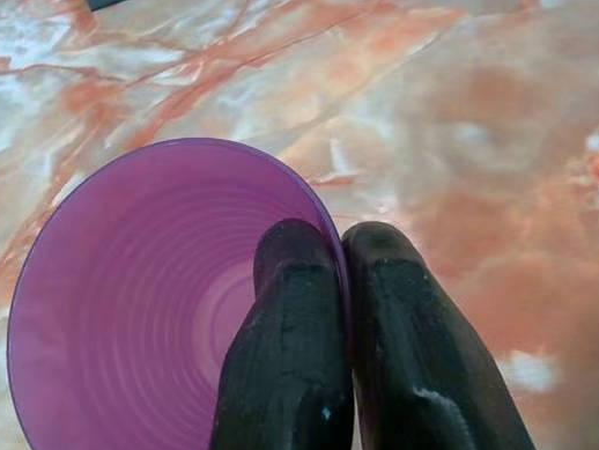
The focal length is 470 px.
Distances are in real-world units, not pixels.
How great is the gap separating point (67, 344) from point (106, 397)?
0.68 inches

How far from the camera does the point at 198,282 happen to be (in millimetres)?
149

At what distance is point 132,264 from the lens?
5.28 inches

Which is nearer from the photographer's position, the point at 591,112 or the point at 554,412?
the point at 554,412

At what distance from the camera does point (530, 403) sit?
0.574ft

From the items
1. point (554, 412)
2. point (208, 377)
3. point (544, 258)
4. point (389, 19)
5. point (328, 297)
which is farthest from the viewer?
point (389, 19)

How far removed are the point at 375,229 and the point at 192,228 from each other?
0.221 ft

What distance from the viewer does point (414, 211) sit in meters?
0.239

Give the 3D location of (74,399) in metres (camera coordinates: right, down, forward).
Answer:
(-0.055, 0.043, 0.111)

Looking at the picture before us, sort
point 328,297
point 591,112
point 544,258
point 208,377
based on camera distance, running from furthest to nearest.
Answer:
point 591,112 > point 544,258 > point 208,377 > point 328,297

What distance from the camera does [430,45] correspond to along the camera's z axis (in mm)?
323

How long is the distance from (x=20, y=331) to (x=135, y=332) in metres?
0.033

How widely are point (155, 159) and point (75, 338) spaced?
2.03 inches

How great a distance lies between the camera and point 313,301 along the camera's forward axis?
6.6 cm

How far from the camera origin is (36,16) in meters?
0.469

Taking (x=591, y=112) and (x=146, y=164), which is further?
(x=591, y=112)

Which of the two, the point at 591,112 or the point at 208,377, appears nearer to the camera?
the point at 208,377

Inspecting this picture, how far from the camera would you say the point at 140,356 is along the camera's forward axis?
132 millimetres

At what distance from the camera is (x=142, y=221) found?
0.433 ft

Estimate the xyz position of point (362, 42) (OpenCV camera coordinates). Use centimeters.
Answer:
(4.6, -13.2, 34.0)

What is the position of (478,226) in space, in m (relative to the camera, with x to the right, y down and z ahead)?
(0.087, 0.001, 0.227)

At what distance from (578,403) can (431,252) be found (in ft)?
0.273

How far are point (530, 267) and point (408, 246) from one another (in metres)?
0.150
